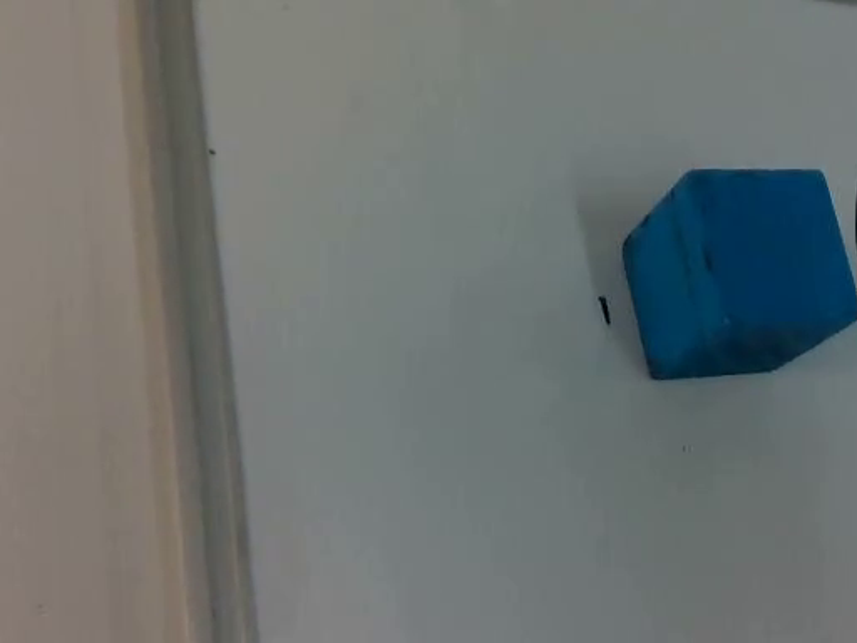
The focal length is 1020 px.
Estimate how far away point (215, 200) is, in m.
0.316
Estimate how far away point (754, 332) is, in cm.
31.6
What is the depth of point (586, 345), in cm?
34.7
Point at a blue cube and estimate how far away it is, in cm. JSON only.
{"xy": [744, 270], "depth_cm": 31.7}
